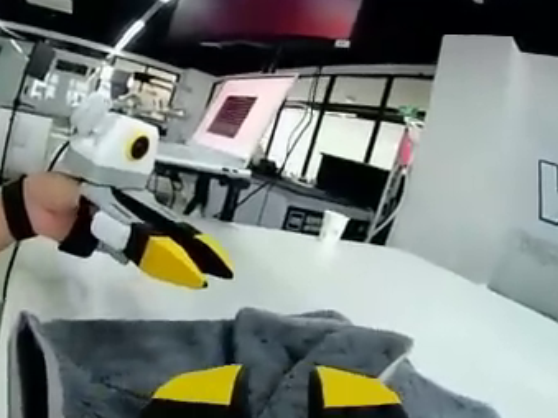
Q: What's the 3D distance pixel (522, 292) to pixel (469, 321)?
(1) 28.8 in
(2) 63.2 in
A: 2
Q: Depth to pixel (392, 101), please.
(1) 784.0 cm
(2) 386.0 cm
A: 2
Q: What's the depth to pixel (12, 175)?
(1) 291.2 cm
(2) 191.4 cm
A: 1
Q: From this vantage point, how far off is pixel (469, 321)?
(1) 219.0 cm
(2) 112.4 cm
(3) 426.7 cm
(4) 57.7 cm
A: 4
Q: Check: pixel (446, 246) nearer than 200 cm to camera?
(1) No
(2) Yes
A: 1
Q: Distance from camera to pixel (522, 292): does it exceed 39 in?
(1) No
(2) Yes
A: 2
